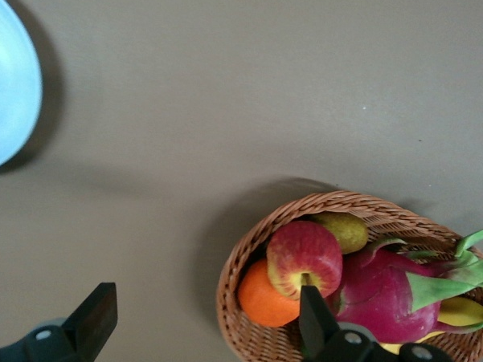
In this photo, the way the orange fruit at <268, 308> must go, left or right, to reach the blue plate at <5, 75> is left.
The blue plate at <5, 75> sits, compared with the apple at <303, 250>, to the left in the photo.
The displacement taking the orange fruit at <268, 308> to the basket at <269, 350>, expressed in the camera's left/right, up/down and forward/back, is 1 centimetre right, 8 centimetres down and 7 centimetres forward.
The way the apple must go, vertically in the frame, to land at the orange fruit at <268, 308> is down.
